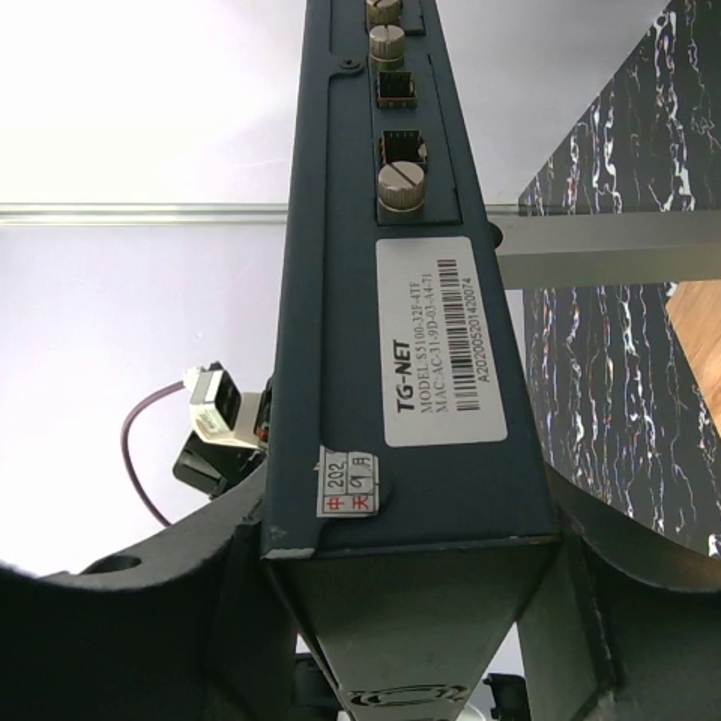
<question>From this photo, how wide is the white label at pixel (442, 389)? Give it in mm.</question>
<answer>around 20mm</answer>
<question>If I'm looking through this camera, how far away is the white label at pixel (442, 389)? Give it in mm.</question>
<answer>around 101mm</answer>
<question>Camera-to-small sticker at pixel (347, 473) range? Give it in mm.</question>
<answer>around 90mm</answer>
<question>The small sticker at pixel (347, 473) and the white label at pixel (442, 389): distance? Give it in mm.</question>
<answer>around 22mm</answer>
